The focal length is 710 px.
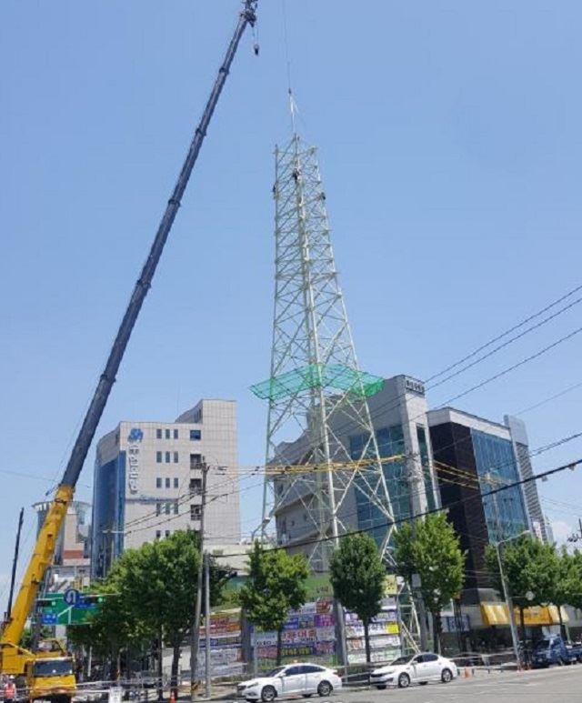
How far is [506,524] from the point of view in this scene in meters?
68.9

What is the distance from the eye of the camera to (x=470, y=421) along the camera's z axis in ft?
230

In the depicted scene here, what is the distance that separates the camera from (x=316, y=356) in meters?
53.4

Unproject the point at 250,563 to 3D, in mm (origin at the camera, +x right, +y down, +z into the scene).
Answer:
(-2321, 12153, 40688)

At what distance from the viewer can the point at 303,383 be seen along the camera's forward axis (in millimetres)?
53156

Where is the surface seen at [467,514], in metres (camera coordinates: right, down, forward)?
(15.89, 14.62, 63.72)

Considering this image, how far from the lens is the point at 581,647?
47875mm

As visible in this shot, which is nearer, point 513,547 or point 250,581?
point 250,581

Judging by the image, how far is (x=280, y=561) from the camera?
40375 mm

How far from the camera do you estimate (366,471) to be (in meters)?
53.5

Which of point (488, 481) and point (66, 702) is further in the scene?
point (488, 481)

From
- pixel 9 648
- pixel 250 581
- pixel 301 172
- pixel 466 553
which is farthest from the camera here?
pixel 301 172

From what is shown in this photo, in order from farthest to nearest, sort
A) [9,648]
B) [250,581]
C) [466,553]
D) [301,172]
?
[301,172] > [466,553] > [250,581] > [9,648]

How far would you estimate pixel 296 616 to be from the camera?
143 ft

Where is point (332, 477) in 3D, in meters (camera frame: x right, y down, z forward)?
(3.22, 9.77, 55.22)

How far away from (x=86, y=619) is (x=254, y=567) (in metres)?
14.7

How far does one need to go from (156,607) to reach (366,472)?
73.5 ft

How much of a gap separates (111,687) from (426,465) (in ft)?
119

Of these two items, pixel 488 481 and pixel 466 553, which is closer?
pixel 466 553

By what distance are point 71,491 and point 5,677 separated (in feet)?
57.4

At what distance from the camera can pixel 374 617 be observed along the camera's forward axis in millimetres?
42000

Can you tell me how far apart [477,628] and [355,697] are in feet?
120

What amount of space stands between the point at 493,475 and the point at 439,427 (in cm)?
788
